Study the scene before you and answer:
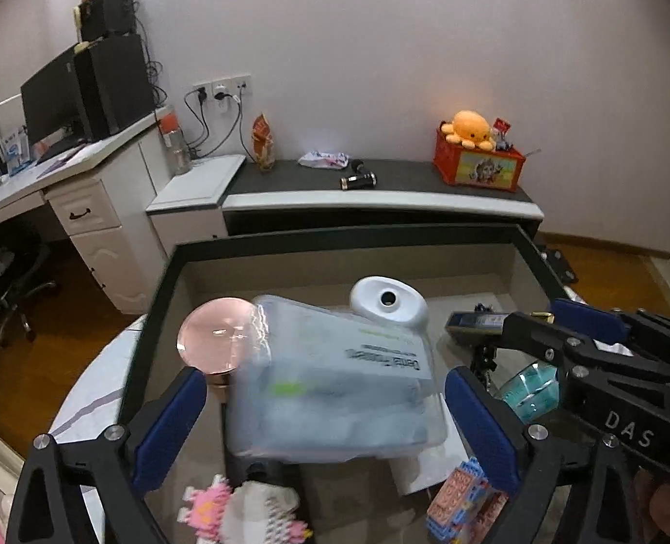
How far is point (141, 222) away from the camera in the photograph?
0.902m

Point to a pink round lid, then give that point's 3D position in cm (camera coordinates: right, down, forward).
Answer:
(222,335), at (-5.4, 3.1, 13.4)

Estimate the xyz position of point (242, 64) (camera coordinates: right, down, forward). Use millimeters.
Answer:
(-346, -805, 908)

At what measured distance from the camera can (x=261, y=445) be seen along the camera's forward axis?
0.242 ft

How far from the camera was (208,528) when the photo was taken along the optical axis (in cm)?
8.6

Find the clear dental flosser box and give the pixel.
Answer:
(334, 382)

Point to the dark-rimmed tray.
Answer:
(162, 298)

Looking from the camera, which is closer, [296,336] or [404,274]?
[296,336]

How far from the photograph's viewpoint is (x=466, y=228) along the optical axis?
0.219 m

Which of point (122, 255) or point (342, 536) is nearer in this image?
point (342, 536)

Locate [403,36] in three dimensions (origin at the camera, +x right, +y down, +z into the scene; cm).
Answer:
(26.3, -88.2, 83.5)

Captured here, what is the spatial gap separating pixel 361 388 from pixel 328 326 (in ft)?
0.085

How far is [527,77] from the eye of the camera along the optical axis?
874mm

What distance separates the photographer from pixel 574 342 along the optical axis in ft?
0.304

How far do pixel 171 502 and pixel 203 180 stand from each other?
3.634 ft

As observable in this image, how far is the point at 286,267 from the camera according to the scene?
0.739 feet

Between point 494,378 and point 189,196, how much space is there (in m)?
1.052

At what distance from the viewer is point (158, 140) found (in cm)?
94.4

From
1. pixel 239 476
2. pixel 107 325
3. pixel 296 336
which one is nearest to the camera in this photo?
pixel 296 336

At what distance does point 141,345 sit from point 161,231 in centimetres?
101.6
